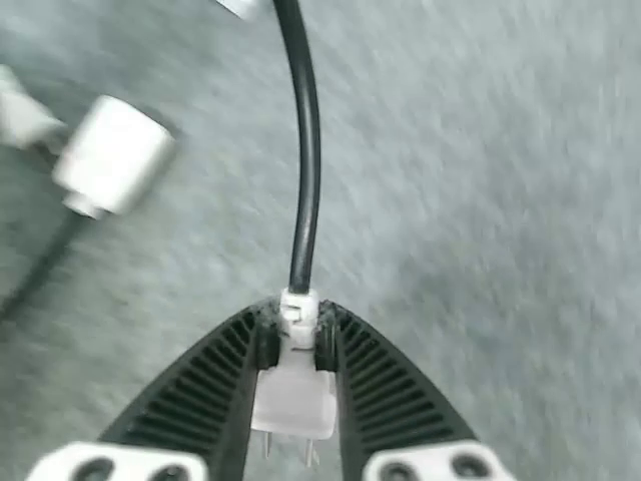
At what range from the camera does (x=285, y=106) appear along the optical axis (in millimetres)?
270

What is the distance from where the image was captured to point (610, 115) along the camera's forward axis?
30.1 centimetres

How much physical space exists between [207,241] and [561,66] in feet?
0.830

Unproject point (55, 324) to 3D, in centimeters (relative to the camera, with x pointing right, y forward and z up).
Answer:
(-13.6, 23.9, -4.6)

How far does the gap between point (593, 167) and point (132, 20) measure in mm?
299

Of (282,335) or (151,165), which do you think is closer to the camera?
(282,335)

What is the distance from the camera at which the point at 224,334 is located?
4.38 inches

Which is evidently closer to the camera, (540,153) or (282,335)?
(282,335)

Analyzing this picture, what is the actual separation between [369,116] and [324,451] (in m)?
0.195

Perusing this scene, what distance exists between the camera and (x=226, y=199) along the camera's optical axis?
0.259 metres

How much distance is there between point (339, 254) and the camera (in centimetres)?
26.4

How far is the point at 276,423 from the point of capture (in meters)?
0.129

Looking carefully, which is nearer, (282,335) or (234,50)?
(282,335)

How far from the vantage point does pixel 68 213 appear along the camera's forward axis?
0.247 meters

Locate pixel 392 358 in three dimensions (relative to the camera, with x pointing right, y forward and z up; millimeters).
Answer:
(17, 102, -28)

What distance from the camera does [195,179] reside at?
0.259 metres

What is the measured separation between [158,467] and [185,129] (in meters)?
0.218

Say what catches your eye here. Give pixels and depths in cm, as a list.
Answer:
- held plug [293, 390]: 12.6 cm
